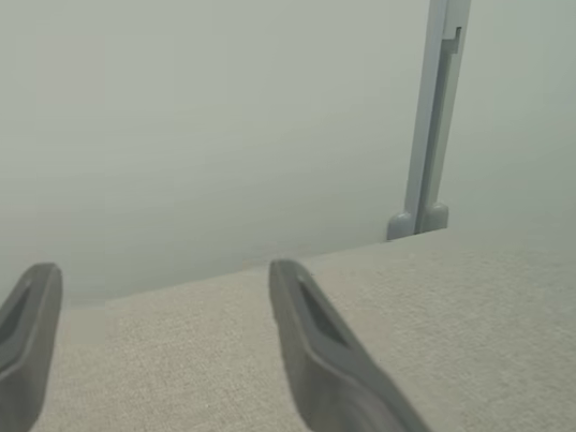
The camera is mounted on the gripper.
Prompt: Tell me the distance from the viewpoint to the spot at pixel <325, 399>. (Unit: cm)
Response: 7.9

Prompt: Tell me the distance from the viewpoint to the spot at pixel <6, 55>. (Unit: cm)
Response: 52.9

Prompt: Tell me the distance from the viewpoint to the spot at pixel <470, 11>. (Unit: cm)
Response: 78.8

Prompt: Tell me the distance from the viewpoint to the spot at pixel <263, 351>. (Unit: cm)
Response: 32.0

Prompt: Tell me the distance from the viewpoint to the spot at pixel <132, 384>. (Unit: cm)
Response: 28.7

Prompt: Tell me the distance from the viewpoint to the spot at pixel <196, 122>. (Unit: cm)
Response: 66.0

